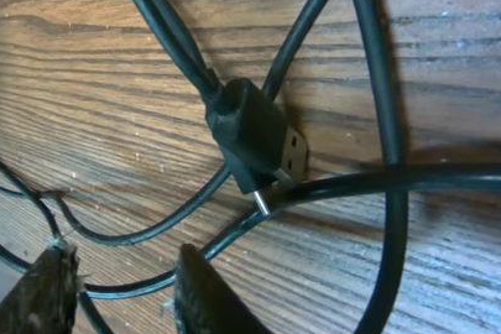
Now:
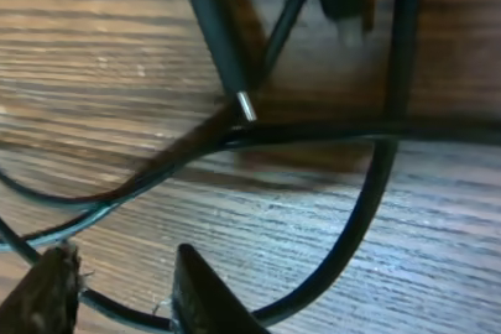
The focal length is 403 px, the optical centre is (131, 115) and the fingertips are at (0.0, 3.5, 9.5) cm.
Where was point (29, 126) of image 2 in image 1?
[91, 191]
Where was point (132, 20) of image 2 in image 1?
[155, 131]
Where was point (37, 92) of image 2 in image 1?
[97, 168]
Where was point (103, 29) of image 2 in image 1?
[137, 133]
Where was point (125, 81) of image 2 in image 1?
[152, 173]
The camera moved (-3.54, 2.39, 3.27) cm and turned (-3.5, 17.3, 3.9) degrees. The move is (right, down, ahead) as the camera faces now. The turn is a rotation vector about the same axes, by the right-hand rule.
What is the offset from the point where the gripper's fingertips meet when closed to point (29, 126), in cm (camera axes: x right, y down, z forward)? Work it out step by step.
Match in image 1: (91, 191)
Lens distortion: small
Corrected for the turn = (91, 191) rotated by (3.5, -17.3, -3.9) degrees = (-34, 178)
Shift in x = -34 − 29 = -63 px
Pixels from centre = -34 − 131 = -165 px
Depth = (focal length × move right − pixels from centre × move ahead) ÷ shift = (403 × (-3.54) − (-165) × 3.27) ÷ (-63) = (-1426.62 − (-539.55)) ÷ (-63) = -887.07 ÷ (-63) = 14.1 cm
Right of the camera = (x − centre x) × depth ÷ focal length = (29 − 131) × 14.1 ÷ 403 = -3.6 cm
Down from the camera = (y − centre y) × depth ÷ focal length = (126 − 115) × 14.1 ÷ 403 = 0.4 cm
From the fingertips = (right, down, depth) − fingertips = (-3.6, 0.4, 14.1) − (0.0, 3.5, 9.5) = (-3.6, -3.1, 4.6) cm
Between the fingers? no
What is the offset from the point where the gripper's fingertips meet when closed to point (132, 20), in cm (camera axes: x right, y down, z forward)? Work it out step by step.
Match in image 1: (155, 131)
Lens distortion: small
Corrected for the turn = (155, 131) rotated by (3.5, -17.3, -3.9) degrees = (32, 109)
Shift in x = 32 − 132 = -100 px
Pixels from centre = 32 − 131 = -99 px
Depth = (focal length × move right − pixels from centre × move ahead) ÷ shift = (403 × (-3.54) − (-99) × 3.27) ÷ (-100) = (-1426.62 − (-323.73)) ÷ (-100) = -1102.89 ÷ (-100) = 11.0 cm
Right of the camera = (x − centre x) × depth ÷ focal length = (132 − 131) × 11.0 ÷ 403 = 0.0 cm
Down from the camera = (y − centre y) × depth ÷ focal length = (20 − 115) × 11.0 ÷ 403 = -2.6 cm
From the fingertips = (right, down, depth) − fingertips = (0.0, -2.6, 11.0) − (0.0, 3.5, 9.5) = (0.0, -6.1, 1.5) cm
Between the fingers? no
